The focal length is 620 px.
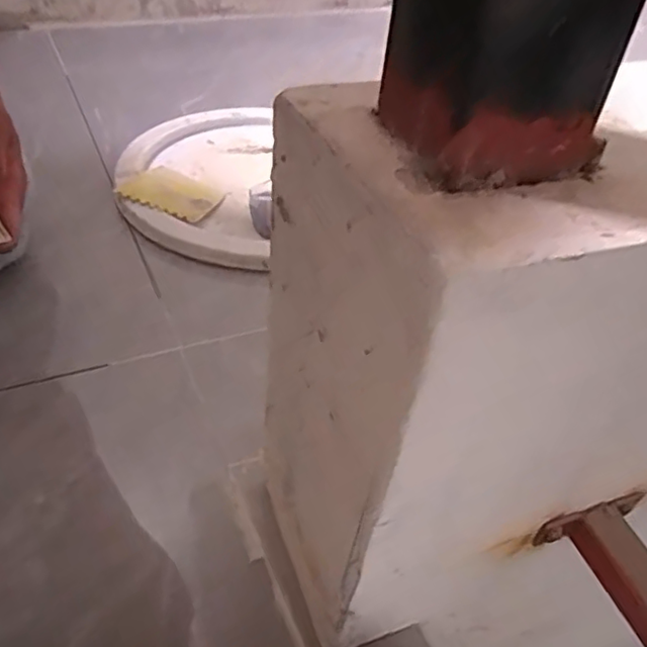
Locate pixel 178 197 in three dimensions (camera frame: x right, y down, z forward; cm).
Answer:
(-13.5, -11.7, 57.2)

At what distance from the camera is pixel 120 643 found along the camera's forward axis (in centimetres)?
29.7

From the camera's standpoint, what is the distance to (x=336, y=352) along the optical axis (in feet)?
0.76

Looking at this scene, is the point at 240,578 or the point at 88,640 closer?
the point at 88,640

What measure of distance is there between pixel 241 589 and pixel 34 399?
0.19 m

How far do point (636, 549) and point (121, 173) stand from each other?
524 millimetres

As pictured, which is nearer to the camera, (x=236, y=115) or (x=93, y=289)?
(x=93, y=289)

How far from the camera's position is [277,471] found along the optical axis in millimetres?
357

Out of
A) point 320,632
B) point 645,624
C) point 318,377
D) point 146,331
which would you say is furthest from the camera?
point 146,331

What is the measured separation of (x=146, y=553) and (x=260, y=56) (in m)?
0.88

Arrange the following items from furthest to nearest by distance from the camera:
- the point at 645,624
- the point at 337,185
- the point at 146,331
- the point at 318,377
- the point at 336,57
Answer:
the point at 336,57 > the point at 146,331 > the point at 645,624 > the point at 318,377 > the point at 337,185

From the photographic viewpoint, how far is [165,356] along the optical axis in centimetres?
44.9

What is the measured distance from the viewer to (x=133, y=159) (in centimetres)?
62.9

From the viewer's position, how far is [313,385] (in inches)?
10.42

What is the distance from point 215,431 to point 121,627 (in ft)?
0.43

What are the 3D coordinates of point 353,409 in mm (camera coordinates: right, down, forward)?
(11, 32, 229)

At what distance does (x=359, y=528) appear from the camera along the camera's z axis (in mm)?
244

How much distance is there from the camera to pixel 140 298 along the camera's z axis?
19.54 inches

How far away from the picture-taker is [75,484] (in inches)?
14.16

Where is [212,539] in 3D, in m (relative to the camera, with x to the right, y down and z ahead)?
(-0.063, 0.122, 0.350)

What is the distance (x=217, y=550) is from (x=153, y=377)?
0.458 feet

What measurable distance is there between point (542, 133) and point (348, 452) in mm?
130

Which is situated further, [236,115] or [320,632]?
[236,115]
